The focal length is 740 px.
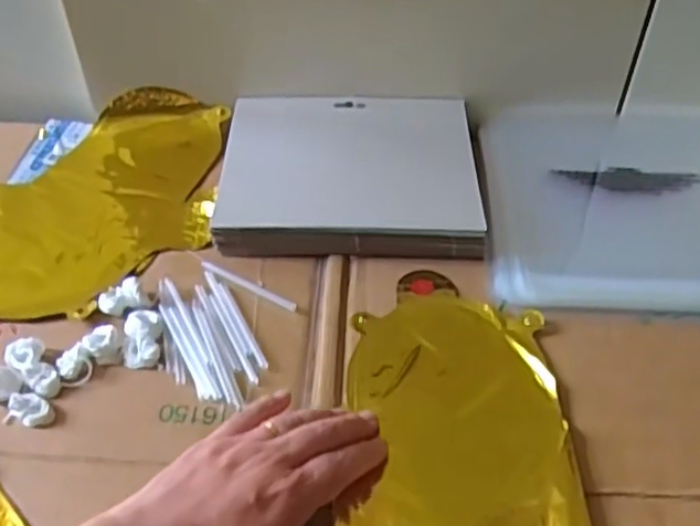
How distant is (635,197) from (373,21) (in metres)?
0.32

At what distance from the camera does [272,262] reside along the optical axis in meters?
0.54

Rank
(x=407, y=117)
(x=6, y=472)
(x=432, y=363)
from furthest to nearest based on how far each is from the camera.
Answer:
(x=407, y=117) → (x=432, y=363) → (x=6, y=472)

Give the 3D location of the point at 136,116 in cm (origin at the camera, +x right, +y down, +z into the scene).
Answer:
(-18.7, -12.8, 64.7)

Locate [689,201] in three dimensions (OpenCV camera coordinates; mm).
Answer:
(264, -48, 575)

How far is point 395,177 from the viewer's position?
584mm

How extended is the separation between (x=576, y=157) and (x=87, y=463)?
1.448 feet

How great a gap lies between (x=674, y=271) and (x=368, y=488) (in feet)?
0.90

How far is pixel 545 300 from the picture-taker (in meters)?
0.51

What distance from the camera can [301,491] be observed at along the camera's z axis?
363 mm

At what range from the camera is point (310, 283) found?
0.52 metres

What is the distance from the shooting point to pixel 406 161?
593mm

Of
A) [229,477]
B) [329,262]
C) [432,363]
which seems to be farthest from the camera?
[329,262]

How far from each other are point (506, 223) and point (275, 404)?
0.776 ft

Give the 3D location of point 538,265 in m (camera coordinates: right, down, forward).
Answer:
(0.134, 0.002, 0.526)

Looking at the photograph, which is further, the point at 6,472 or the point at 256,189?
the point at 256,189

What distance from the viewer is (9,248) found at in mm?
543

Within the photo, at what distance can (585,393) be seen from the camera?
0.46 metres

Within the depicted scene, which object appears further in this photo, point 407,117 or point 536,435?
point 407,117

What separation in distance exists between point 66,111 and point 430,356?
16.28 inches

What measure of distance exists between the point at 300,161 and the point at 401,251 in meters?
0.12

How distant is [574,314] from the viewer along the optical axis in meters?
0.50
